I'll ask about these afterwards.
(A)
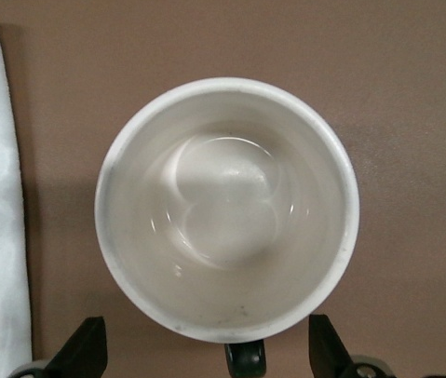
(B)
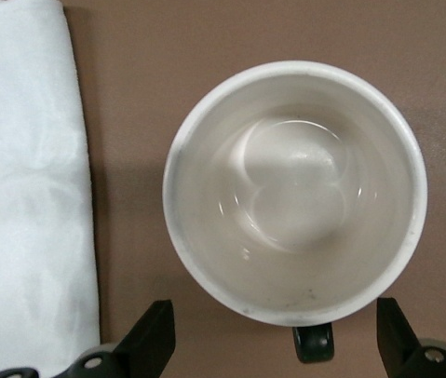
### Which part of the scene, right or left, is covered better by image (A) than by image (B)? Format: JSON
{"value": "right"}

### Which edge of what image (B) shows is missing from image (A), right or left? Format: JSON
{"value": "left"}

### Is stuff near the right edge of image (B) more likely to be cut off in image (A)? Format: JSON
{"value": "no"}

